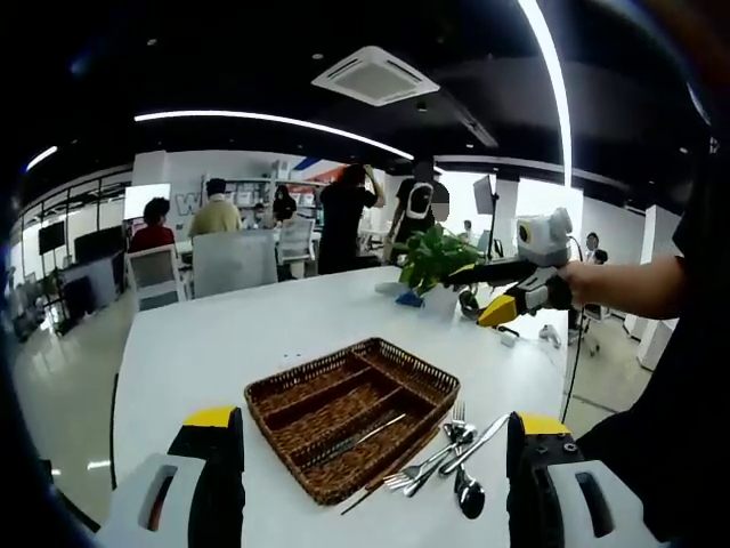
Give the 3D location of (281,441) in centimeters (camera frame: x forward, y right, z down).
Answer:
(31.3, -15.6, 23.5)

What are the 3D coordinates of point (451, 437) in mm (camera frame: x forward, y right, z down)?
(360, 130, 253)

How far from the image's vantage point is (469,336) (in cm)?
75.3

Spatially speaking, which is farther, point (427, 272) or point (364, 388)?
point (427, 272)

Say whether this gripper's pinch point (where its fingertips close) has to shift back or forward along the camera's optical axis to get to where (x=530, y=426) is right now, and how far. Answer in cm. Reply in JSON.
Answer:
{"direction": "back", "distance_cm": 4.1}

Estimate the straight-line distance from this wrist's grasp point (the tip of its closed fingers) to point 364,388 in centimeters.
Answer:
37.2

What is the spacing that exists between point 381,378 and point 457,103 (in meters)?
3.824

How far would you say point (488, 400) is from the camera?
459 millimetres

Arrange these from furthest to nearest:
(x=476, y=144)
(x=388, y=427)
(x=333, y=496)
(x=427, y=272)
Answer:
(x=476, y=144) > (x=427, y=272) > (x=388, y=427) > (x=333, y=496)

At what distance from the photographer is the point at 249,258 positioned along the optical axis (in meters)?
1.110

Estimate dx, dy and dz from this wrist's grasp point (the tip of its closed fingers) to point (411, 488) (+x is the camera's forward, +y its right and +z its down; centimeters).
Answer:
(14.0, 5.1, 22.9)

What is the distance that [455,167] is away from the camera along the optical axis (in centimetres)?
511.1

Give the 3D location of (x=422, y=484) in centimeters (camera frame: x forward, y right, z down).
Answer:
(27.0, 6.6, 28.0)

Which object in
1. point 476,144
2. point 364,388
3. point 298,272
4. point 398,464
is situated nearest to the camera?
point 398,464

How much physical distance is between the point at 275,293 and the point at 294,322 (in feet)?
0.947

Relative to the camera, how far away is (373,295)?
1.053 m

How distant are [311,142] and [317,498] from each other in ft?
18.312

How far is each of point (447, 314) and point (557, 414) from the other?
0.582 meters

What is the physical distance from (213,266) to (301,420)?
98.3cm

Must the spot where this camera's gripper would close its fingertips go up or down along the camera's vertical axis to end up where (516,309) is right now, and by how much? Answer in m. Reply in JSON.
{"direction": "up", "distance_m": 0.034}

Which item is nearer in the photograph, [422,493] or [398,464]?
[422,493]

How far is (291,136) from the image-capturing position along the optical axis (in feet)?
13.009

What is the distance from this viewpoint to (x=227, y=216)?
5.646 ft

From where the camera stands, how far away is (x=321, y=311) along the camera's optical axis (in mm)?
835

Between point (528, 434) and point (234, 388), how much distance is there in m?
0.507

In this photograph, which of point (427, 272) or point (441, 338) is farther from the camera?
point (427, 272)

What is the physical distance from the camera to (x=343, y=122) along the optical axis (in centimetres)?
347.9
